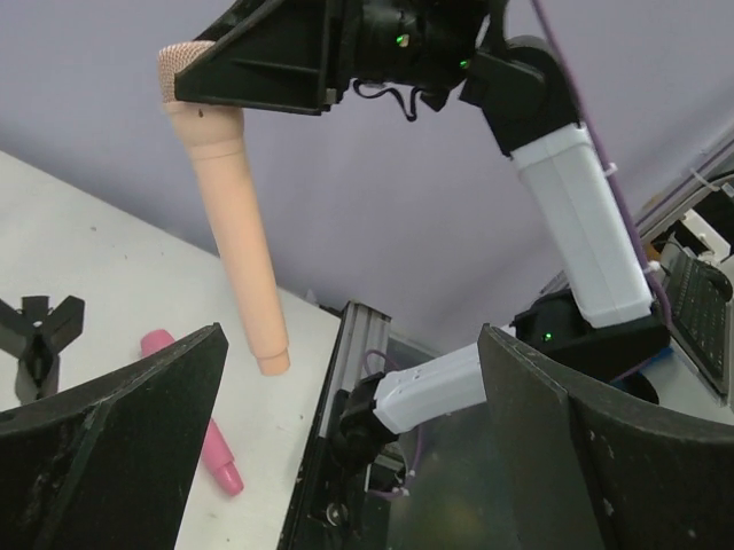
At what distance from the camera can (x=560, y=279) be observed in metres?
0.781

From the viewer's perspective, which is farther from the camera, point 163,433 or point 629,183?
point 629,183

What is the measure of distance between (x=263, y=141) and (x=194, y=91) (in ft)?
1.527

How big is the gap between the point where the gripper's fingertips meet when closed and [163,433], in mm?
63

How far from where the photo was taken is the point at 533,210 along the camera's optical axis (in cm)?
71.3

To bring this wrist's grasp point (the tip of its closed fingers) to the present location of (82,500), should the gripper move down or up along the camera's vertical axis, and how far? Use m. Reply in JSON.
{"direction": "down", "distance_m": 0.019}

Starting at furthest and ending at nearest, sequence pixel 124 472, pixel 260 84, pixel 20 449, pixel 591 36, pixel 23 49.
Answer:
pixel 23 49 > pixel 591 36 > pixel 260 84 > pixel 124 472 > pixel 20 449

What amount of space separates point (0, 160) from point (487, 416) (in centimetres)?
93.0

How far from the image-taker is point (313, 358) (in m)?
0.746

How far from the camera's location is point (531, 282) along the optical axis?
0.803 m

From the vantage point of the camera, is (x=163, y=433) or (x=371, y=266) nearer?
(x=163, y=433)

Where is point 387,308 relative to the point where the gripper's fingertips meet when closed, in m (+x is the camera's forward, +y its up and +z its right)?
(0.734, -0.037, 0.040)

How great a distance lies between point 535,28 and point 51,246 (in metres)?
0.723

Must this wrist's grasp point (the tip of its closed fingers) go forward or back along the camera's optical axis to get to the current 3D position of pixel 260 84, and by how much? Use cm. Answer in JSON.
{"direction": "forward", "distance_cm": 10.6}

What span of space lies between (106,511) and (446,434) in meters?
0.746

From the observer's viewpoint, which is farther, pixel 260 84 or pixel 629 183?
pixel 629 183

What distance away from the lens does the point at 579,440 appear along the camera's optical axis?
0.079 meters

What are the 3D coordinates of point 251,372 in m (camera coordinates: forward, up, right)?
(0.672, -0.139, -0.177)

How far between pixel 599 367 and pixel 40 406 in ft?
1.344

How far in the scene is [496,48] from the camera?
0.292 metres

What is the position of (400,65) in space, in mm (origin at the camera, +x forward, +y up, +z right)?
(298, 143, 21)

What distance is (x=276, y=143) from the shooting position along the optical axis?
68.9 centimetres

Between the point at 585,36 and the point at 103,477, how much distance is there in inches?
25.99

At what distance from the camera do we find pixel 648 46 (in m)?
0.552

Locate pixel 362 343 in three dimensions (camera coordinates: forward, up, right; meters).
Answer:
(0.820, -0.114, -0.013)

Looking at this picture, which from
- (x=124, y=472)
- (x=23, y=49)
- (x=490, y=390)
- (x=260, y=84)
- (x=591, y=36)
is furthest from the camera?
(x=23, y=49)

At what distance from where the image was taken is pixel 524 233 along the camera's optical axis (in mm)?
740
